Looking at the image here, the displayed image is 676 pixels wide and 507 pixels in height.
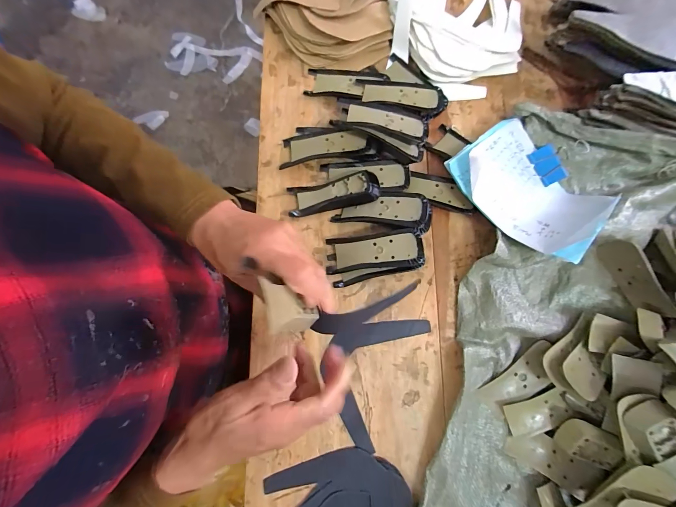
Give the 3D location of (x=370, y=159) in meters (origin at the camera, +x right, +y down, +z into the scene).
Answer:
(0.044, -0.126, 0.401)

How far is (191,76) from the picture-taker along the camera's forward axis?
3.989 feet

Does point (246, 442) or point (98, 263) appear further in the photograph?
point (246, 442)

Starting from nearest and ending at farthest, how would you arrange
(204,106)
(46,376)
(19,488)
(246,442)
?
1. (19,488)
2. (46,376)
3. (246,442)
4. (204,106)

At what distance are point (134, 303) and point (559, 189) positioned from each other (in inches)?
20.10

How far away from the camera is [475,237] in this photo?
403mm

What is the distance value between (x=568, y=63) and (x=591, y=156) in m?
0.158

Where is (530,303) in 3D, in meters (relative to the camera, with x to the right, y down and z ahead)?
(0.247, 0.064, 0.383)

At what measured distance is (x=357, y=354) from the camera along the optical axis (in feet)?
1.208

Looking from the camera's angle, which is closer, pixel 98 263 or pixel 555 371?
pixel 98 263

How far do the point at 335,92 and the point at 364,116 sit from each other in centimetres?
7.9

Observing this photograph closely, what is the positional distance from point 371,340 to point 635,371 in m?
0.286

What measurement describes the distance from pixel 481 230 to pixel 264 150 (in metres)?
0.315

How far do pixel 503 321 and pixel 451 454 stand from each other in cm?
16.3

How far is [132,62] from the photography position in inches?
49.12

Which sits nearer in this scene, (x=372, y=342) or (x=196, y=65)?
(x=372, y=342)

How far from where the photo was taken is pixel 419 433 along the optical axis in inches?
13.95

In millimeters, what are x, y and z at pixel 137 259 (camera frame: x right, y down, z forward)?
(-145, 4, 216)

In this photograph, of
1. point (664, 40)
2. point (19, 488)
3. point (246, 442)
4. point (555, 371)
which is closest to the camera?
point (19, 488)

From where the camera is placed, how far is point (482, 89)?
1.452ft

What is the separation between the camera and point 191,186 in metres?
0.261

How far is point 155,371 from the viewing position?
21.2cm

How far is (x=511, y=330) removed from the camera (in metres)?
0.367
